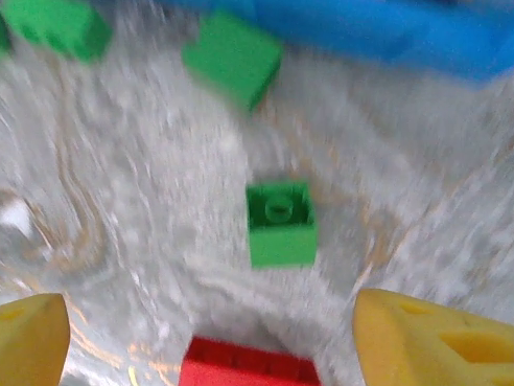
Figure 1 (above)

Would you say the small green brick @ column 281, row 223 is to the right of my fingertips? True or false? true
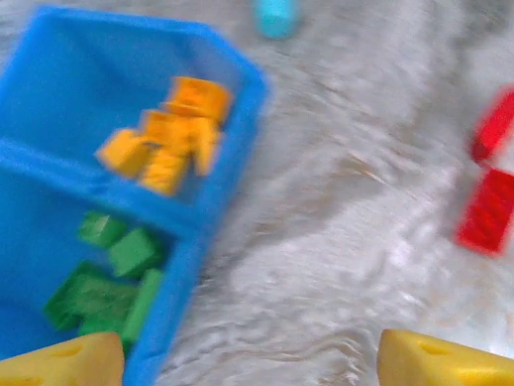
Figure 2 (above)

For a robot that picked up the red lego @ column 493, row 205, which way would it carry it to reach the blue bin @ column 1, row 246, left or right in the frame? left
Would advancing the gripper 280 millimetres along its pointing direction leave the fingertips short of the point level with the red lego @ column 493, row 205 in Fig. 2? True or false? false
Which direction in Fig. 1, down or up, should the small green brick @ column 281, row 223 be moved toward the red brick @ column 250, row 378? down
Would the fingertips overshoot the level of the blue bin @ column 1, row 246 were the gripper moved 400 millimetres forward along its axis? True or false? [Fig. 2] true
